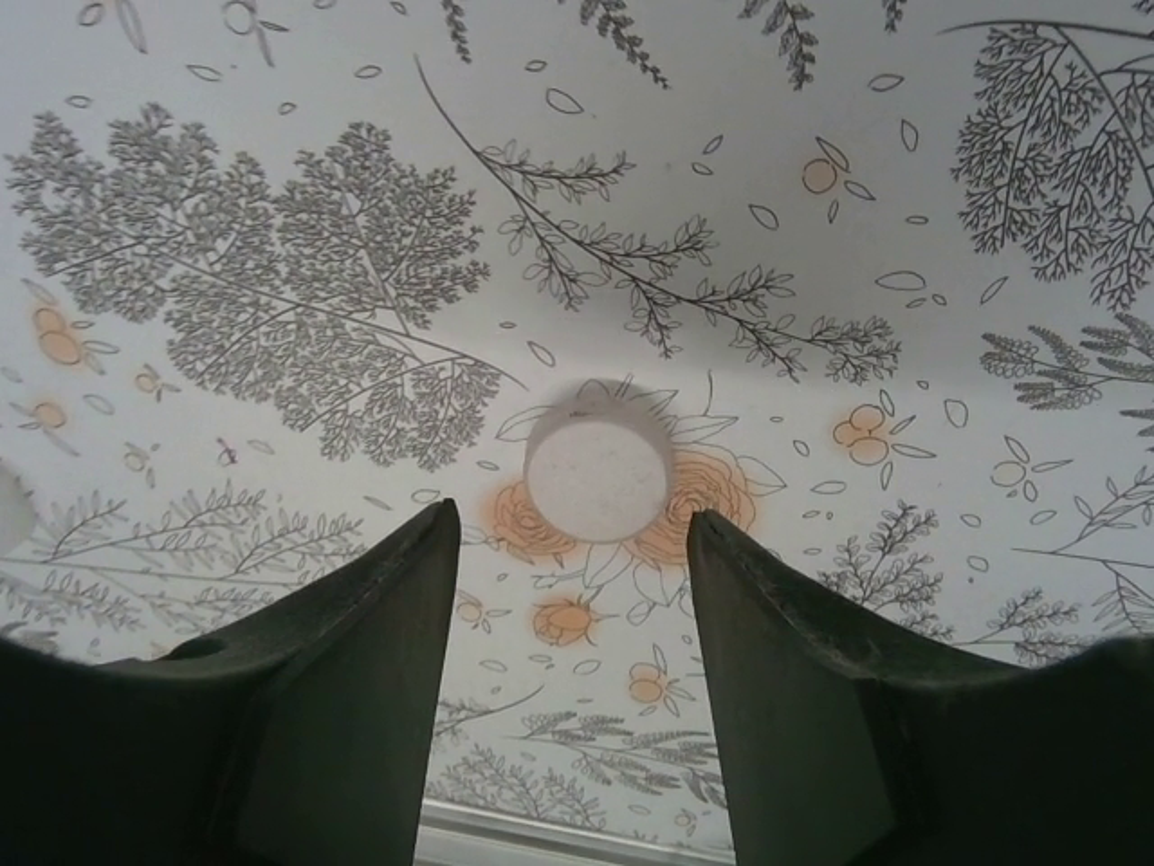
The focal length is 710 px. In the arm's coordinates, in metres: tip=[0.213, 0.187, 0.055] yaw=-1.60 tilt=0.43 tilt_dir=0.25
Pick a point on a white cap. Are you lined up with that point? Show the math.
White cap: pixel (595, 473)
Where the gripper would land: (591, 445)
Gap right in the image ≈ 0.001 m
Gap up in the image ≈ -0.008 m
Image right, in the arm's axes = (cos(yaw), sin(yaw)) = (cos(-1.60), sin(-1.60)) = (-0.029, -1.000)
Image up, in the arm's axes = (-sin(yaw), cos(yaw)) = (1.000, -0.029)
Move = gap right · image right + gap up · image up = 0.001 · (-0.029, -1.000) + (-0.008) · (1.000, -0.029) = (-0.008, -0.001) m
Goal = tip + move = (0.213, 0.187) + (-0.008, -0.001) = (0.205, 0.186) m
Distance to move = √((-0.008)² + (-0.001)²) = 0.008 m
Lined up (within 0.02 m)? 0.008 < 0.02, so yes
